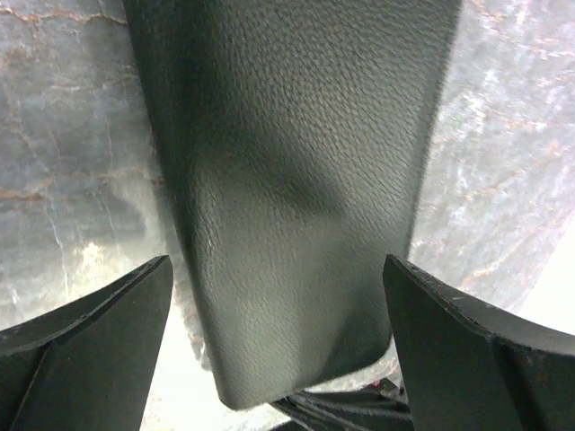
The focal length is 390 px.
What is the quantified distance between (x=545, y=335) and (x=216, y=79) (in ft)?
0.372

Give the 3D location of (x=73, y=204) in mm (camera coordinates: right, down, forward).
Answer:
(-75, -4, 135)

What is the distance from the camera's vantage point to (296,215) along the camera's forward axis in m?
0.165

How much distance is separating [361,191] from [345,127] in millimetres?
32

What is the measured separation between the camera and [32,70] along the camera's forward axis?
0.366ft

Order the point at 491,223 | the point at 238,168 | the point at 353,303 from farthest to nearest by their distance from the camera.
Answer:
the point at 491,223
the point at 353,303
the point at 238,168

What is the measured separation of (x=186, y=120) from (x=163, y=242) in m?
0.058

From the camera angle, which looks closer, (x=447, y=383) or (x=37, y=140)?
(x=447, y=383)

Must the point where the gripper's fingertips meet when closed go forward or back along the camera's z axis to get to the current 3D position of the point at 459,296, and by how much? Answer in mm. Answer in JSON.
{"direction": "back", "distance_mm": 48}

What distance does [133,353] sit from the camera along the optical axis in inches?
4.20

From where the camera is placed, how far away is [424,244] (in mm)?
318

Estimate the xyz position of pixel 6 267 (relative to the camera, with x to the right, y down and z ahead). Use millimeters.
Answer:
(-96, 18, 131)

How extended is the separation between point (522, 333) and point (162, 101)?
4.71 inches

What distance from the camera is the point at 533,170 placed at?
0.391m

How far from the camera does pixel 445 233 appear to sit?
332 mm

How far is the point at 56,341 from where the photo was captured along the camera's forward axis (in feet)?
0.235

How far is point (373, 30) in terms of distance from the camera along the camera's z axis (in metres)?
0.145

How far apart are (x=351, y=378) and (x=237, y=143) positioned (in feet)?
0.940

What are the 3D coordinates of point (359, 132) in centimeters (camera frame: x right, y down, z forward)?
(3.0, -3.4, 16.0)

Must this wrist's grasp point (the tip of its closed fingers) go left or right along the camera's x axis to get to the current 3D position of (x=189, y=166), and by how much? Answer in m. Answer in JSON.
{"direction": "left", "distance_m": 0.032}

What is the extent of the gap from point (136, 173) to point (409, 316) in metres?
0.108

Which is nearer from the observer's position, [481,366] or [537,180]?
[481,366]

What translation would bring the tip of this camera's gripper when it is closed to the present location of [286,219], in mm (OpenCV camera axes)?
(3, -17, 15)

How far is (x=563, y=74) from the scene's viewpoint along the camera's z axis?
33.3cm

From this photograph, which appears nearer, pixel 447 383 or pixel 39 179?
pixel 447 383

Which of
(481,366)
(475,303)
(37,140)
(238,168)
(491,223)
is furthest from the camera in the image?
(491,223)

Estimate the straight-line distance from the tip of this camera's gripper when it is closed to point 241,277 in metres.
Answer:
0.026
